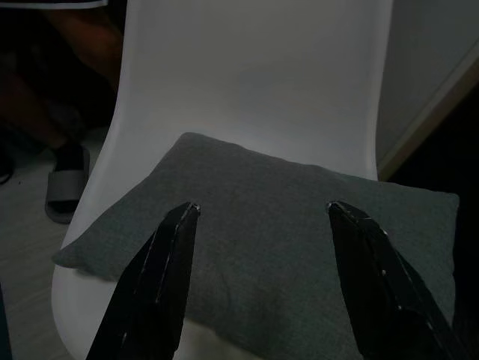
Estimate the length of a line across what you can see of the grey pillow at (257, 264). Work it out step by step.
Real size ≈ 22.3 cm
Edge pixels: (239, 345), (282, 160)
Size in the image = √((282 − 239)² + (345 − 160)²) = 190 px
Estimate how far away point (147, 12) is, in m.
0.430
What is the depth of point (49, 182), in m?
0.870
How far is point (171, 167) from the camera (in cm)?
39.4
